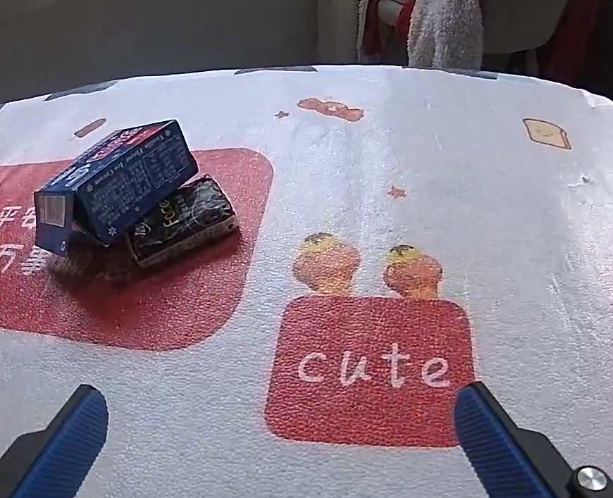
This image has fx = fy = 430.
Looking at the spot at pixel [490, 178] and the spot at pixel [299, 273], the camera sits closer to the spot at pixel [299, 273].
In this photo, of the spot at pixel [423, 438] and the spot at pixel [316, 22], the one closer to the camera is the spot at pixel [423, 438].
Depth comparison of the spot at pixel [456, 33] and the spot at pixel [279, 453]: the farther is the spot at pixel [456, 33].
